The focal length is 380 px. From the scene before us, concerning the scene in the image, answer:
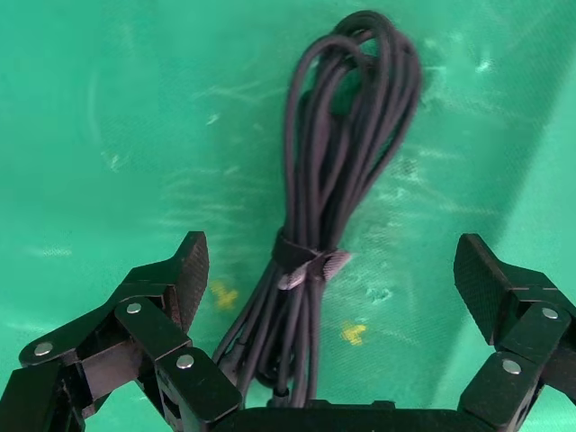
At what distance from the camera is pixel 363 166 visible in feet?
0.53

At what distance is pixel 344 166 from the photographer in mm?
162

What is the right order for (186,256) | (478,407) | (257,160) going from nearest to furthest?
(478,407)
(186,256)
(257,160)

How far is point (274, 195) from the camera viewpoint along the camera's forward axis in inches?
7.51

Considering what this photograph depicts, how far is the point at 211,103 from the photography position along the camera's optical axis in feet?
0.60

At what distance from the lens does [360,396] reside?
0.21 metres

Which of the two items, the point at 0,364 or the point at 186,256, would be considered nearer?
the point at 186,256

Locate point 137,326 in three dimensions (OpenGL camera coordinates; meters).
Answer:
(-0.038, -0.028, -0.099)

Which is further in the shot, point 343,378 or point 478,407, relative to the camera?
point 343,378

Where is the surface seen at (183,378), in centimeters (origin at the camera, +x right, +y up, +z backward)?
(-2.2, -3.4, -8.2)

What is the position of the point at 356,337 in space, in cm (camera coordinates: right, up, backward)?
(3.7, -6.4, -20.2)

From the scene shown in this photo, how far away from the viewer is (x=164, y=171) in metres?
0.19

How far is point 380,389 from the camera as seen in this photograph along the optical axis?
0.21 m

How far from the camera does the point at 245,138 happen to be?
18.6cm

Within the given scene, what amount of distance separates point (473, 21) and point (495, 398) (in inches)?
6.16

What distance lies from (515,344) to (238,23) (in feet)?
0.54

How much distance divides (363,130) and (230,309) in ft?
0.38

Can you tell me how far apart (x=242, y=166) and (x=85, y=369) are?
114mm

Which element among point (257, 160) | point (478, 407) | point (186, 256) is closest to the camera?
point (478, 407)

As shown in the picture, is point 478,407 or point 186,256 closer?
point 478,407

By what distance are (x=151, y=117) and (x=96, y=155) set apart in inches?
1.31

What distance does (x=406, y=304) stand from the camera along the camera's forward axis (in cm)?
19.5

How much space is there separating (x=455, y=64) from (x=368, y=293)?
11.6 cm
